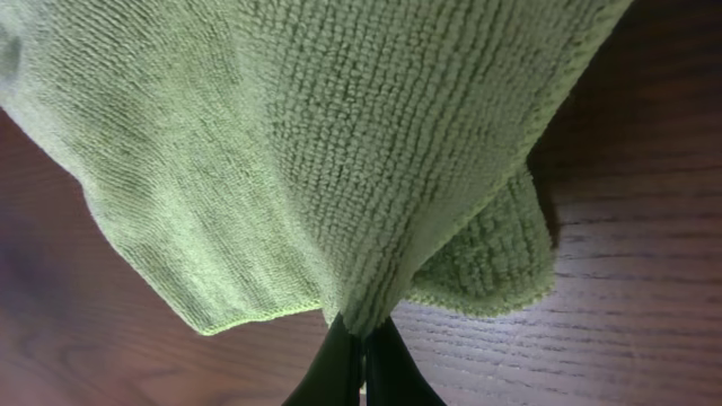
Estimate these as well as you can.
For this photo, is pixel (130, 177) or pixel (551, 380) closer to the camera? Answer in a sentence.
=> Pixel (551, 380) is nearer.
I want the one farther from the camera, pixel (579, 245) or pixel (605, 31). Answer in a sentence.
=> Pixel (579, 245) is farther.
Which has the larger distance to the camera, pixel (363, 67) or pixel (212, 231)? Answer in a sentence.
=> Pixel (212, 231) is further away.
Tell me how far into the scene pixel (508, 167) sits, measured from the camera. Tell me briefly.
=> 8.0 centimeters, roughly.
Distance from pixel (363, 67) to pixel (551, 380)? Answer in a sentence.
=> The distance is about 10.6 centimeters.
